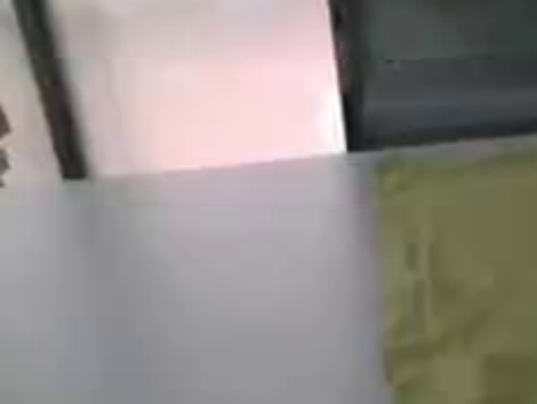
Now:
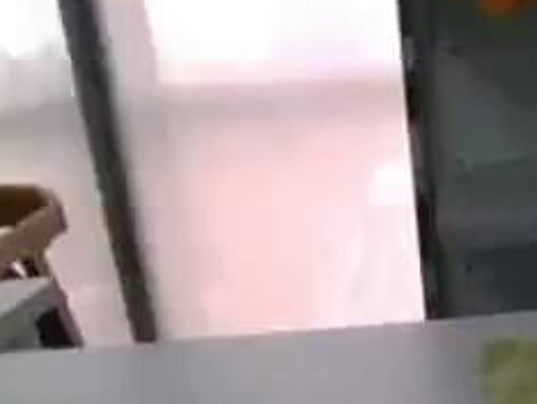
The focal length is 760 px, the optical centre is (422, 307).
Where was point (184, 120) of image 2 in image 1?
[116, 23]
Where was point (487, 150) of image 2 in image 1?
[413, 49]
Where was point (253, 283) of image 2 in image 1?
hidden
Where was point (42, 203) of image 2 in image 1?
out of view
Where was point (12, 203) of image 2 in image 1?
out of view
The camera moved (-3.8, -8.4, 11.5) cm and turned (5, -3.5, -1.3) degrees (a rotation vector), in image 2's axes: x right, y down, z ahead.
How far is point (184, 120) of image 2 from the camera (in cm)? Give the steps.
Same point in image 1: (116, 23)
Lens distortion: small
With the camera's turn undone = (116, 23) rotated by (-5, 3.5, 1.3) degrees = (182, 96)
Shift in y = 96 − 120 = -24 px
Pixels from centre = 96 − 307 = -211 px
Depth = (focal length × move down − pixels from centre × move ahead) ÷ shift = (760 × (-8.4) − (-211) × 11.5) ÷ (-24) = (-6384 − (-2426.5)) ÷ (-24) = -3957.5 ÷ (-24) = 164.9 cm
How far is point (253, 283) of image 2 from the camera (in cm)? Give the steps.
Same point in image 1: hidden, so can't triangulate
Depth by eye ≈ 175.0 cm
